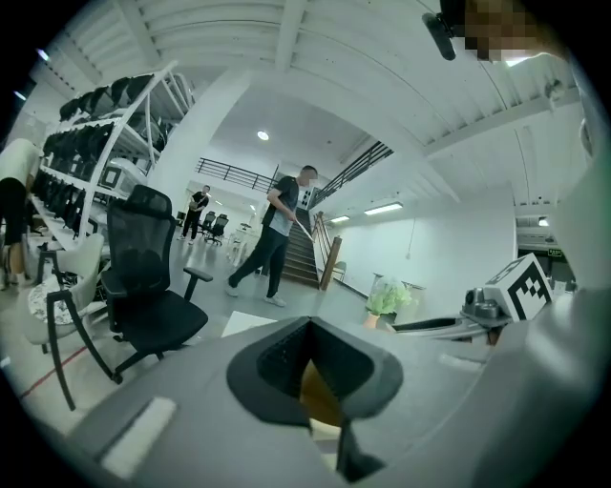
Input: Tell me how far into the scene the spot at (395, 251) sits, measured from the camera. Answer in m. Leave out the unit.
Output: 2.92
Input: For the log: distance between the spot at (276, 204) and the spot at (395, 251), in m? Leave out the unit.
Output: 2.77
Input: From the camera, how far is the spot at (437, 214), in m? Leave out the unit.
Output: 2.17
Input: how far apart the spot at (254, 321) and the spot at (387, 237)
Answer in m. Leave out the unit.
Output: 3.55
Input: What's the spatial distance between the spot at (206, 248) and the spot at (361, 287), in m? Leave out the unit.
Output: 4.22
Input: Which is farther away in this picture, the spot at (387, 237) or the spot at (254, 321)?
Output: spot at (387, 237)
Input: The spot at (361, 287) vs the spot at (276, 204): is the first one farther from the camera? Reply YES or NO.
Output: YES
